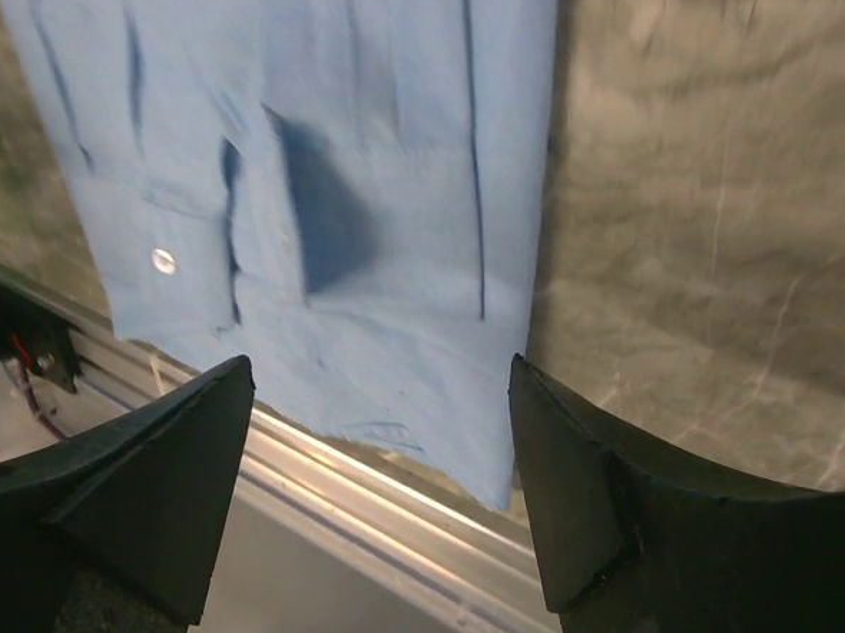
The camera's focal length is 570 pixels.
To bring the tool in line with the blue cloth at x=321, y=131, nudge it left.
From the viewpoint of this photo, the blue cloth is 17.2 centimetres away.
